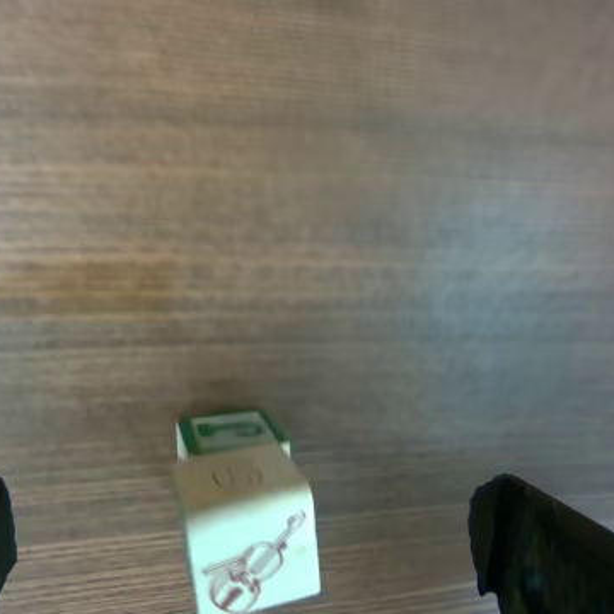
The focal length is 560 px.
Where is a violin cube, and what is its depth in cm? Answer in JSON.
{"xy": [241, 486], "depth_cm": 13.1}
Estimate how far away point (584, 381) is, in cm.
21.5
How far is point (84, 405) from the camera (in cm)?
17.2
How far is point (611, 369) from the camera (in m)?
0.22
